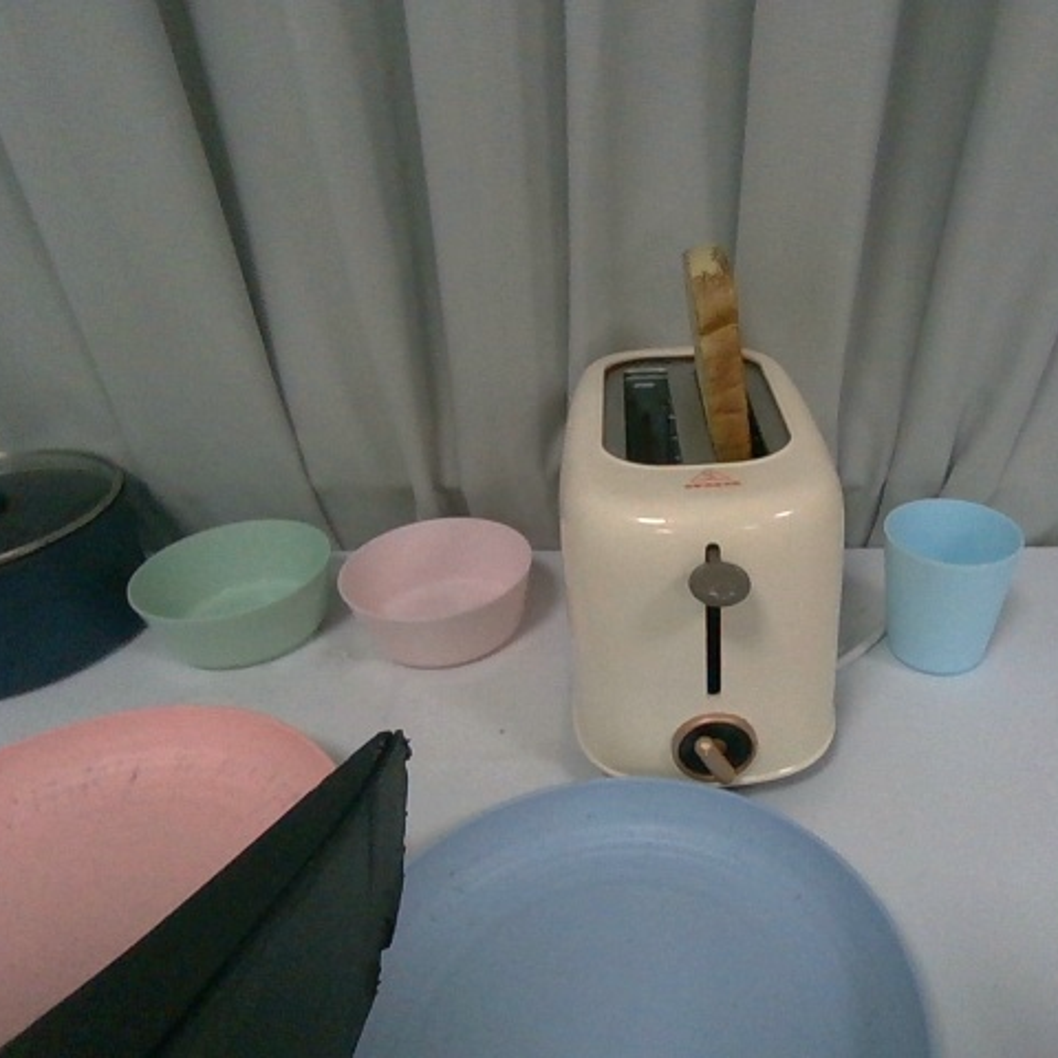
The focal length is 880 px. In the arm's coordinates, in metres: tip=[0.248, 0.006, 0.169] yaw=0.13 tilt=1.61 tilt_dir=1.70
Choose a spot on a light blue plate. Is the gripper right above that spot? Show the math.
Light blue plate: at (640, 937)
Where the gripper would land: below the image
Offset right in the image ≈ -0.024 m
Offset up in the image ≈ 0.163 m
Image right, in the arm's axes = (cos(yaw), sin(yaw)) = (cos(0.13), sin(0.13)) = (0.992, 0.130)
Image up, in the arm's axes = (-sin(yaw), cos(yaw)) = (-0.130, 0.992)
Move = offset right × image right + offset up × image up = -0.024 × (0.992, 0.130) + 0.163 × (-0.130, 0.992) = (-0.045, 0.159) m
New position = tip + move = (0.248, 0.006) + (-0.045, 0.159) = (0.203, 0.165) m
Distance to move = √((-0.045)² + 0.159²) = 0.165 m
Lined up (within 0.02 m)? 0.165 ≥ 0.02, so no
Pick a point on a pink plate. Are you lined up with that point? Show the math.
Pink plate: at (109, 847)
Where the gripper would land: below the image
Offset right in the image ≈ -0.272 m
Offset up in the image ≈ 0.211 m
Image right, in the arm's axes = (cos(yaw), sin(yaw)) = (cos(0.13), sin(0.13)) = (0.992, 0.130)
Image up, in the arm's axes = (-sin(yaw), cos(yaw)) = (-0.130, 0.992)
Move = offset right × image right + offset up × image up = -0.272 × (0.992, 0.130) + 0.211 × (-0.130, 0.992) = (-0.297, 0.174) m
New position = tip + move = (0.248, 0.006) + (-0.297, 0.174) = (-0.049, 0.180) m
Distance to move = √((-0.297)² + 0.174²) = 0.344 m
Lined up (within 0.02 m)? 0.344 ≥ 0.02, so no
